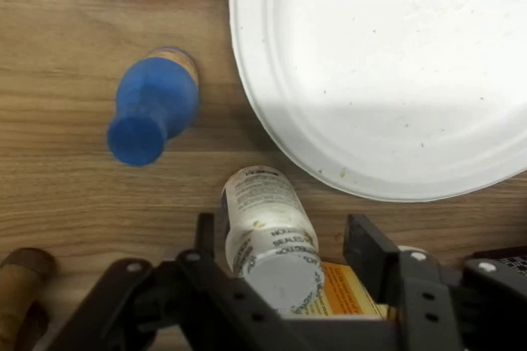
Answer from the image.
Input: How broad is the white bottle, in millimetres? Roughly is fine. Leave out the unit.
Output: 43
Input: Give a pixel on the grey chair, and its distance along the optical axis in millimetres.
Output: no grey chair in this image
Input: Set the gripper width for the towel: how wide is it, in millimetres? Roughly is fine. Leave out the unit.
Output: not found
